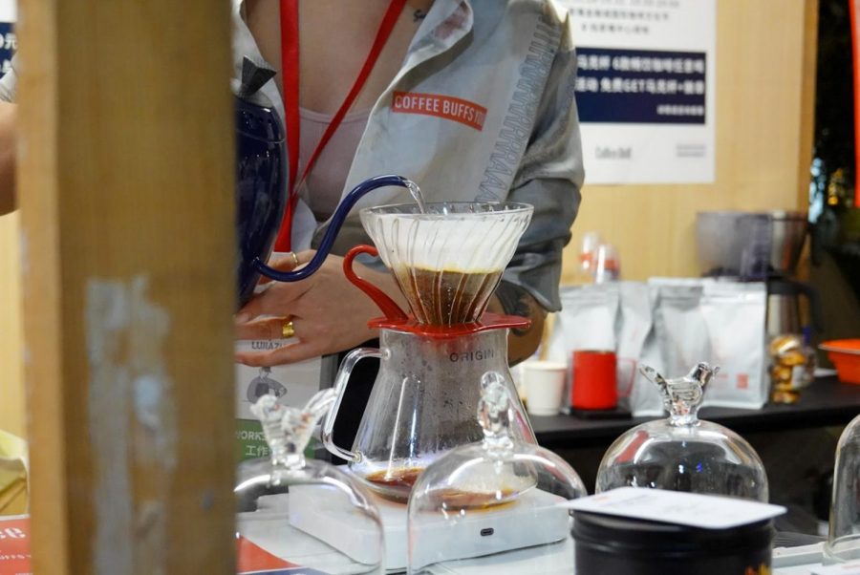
range to the ribbed glass cone @ (446, 253):
1121 millimetres.
the glass cloche dome @ (493, 501) ↔ the surface at (122, 436) distance:
334 millimetres.
the ribbed glass cone @ (446, 253) ↔ the gooseneck kettle @ (273, 184) distance:
146 millimetres.
closest between the gooseneck kettle @ (273, 184) and the glass cloche dome @ (493, 501):
The glass cloche dome.
viewer distance to the digital scale @ (440, 531):
994 millimetres.
additional distance the red cup @ (594, 380) beyond the surface at (122, 436):
1728 millimetres.
the surface at (395, 366) range from camera:
1154 millimetres.
larger camera distance the surface at (782, 294) or the surface at (94, 294):
The surface at (782, 294).
